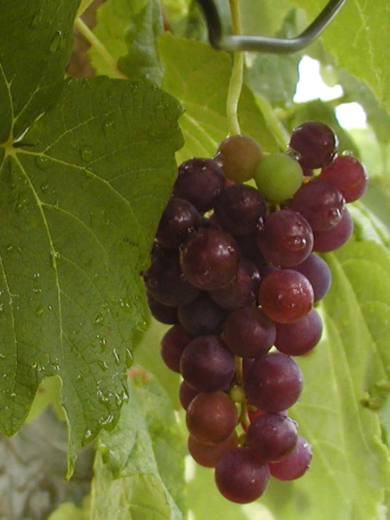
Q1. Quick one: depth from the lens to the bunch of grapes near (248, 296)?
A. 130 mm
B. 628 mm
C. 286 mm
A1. C. 286 mm

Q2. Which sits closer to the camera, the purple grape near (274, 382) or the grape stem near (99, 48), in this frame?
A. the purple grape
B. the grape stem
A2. A. the purple grape

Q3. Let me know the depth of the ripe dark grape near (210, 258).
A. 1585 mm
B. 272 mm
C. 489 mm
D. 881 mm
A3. B. 272 mm

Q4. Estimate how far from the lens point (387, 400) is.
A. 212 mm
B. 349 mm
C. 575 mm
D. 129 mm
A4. B. 349 mm

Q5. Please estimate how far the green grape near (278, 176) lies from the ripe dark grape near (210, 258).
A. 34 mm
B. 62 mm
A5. A. 34 mm

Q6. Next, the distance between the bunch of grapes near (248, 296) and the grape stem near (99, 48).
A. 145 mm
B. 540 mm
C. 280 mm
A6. A. 145 mm

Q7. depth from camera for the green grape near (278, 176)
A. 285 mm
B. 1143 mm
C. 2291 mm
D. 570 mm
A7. A. 285 mm

